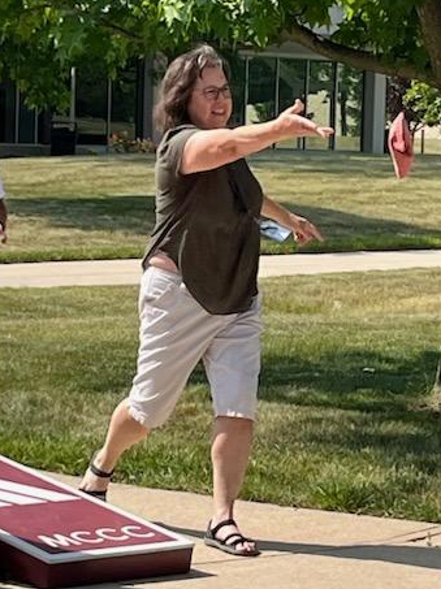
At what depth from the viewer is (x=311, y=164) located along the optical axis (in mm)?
41713

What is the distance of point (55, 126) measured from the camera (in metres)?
48.7

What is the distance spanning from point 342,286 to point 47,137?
93.7 feet

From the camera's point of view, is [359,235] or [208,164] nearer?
[208,164]

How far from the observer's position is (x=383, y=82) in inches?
2133

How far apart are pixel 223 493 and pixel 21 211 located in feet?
77.9

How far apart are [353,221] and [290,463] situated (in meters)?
22.1

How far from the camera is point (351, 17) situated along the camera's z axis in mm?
12025

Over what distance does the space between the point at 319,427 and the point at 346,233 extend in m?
19.0

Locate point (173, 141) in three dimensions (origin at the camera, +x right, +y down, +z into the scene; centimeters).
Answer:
(-18, -59, 720)

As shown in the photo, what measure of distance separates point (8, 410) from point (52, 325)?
18.9ft

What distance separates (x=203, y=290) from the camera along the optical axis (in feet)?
24.0

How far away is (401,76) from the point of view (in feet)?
38.6

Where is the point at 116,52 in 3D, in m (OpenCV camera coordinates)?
(-0.66, -1.53, 11.83)

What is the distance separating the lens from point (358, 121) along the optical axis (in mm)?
54745

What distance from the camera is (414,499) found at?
8524mm

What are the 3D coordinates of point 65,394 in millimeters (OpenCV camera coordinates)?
(-976, 631, 11765)

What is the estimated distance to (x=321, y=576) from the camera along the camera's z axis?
701cm

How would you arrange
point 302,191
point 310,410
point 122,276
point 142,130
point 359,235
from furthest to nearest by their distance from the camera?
point 142,130 > point 302,191 > point 359,235 > point 122,276 > point 310,410

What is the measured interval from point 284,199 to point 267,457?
25128mm

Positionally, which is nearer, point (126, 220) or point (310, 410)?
point (310, 410)

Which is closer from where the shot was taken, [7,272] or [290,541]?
[290,541]

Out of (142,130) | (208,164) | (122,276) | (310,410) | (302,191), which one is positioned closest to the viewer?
(208,164)
